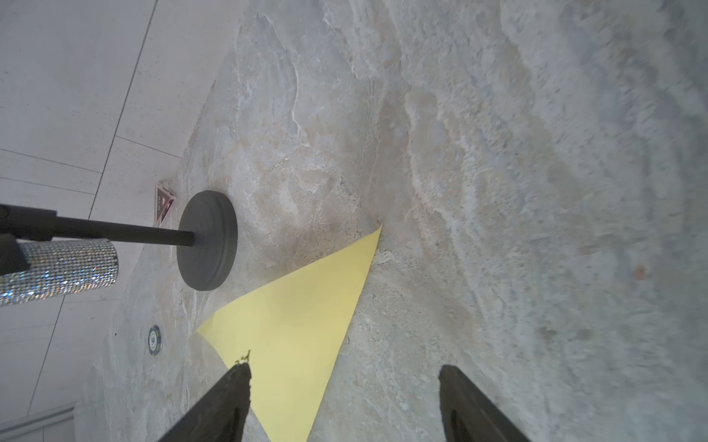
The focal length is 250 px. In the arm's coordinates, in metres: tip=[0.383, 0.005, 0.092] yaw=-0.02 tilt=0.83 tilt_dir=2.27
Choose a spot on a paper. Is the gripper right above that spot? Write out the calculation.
Paper: pixel (286, 323)
Going straight down, the gripper lands at: (418, 333)
Offset right in the image ≈ -0.113 m
Offset up in the image ≈ -0.006 m (measured in the arm's xy plane; from this camera angle, the point appears above the landing spot)
Image right, in the arm's axes = (cos(yaw), sin(yaw)) = (cos(-0.02), sin(-0.02)) = (1.000, -0.020)
Image up, in the arm's axes = (-sin(yaw), cos(yaw)) = (0.020, 1.000)
Move = offset right × image right + offset up × image up = -0.113 × (1.000, -0.020) + (-0.006) × (0.020, 1.000) = (-0.113, -0.004) m
Goal = tip + move = (0.383, 0.005) + (-0.113, -0.004) = (0.270, 0.001) m
Length of the move = √((-0.113)² + (-0.004)²) = 0.113 m
Lined up (within 0.02 m)? 0.113 ≥ 0.02, so no
